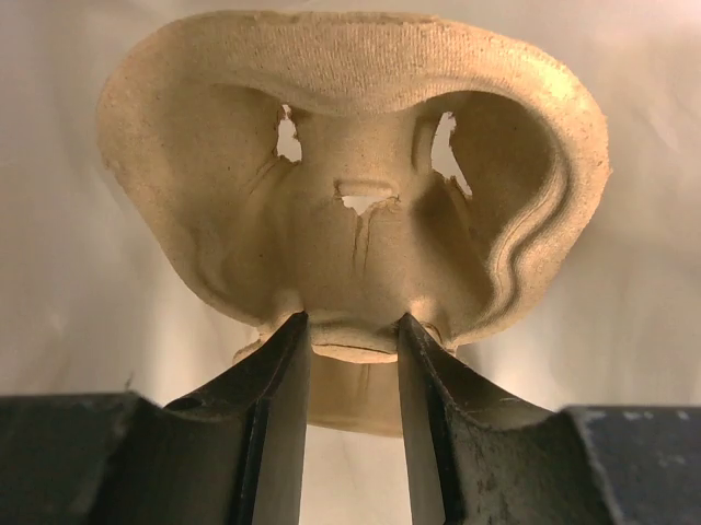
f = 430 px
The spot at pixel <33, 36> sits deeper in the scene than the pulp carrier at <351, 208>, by 0.081 m.
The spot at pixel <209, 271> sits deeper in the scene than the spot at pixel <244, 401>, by 0.054 m.
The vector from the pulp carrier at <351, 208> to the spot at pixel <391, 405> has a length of 0.085 m.
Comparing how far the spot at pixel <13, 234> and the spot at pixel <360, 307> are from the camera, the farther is the spot at pixel <13, 234>.
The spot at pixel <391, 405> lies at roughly 0.177 m from the camera.
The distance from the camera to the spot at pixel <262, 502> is 0.071 m.
